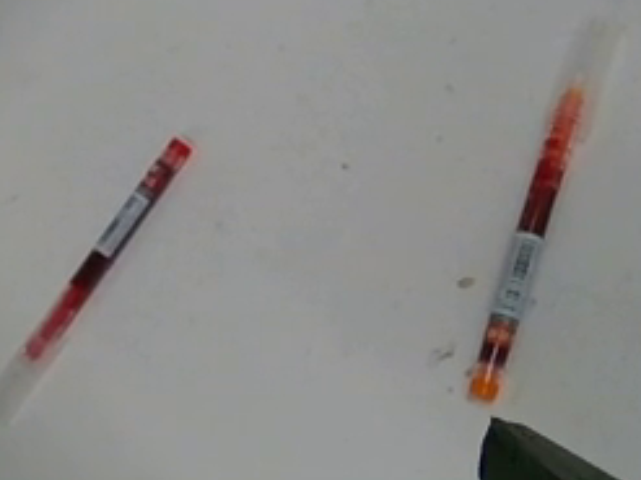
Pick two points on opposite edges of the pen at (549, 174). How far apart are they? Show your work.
True size ≈ 14.4 cm
Opposite edges: (474, 397), (602, 21)
Apparent size = √((602 − 474)² + (397 − 21)²) = 397 px
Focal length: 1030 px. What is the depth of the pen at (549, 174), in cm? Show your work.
Depth = focal length × true size ÷ apparent size = 1030 × 14.4 ÷ 397 = 37.4 cm
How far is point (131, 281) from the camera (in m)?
0.429
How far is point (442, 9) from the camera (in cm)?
39.8
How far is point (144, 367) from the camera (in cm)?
41.3
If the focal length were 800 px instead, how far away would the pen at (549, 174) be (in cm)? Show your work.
Depth = focal length × true size ÷ apparent size = 800 × 14.4 ÷ 397 = 29.0 cm
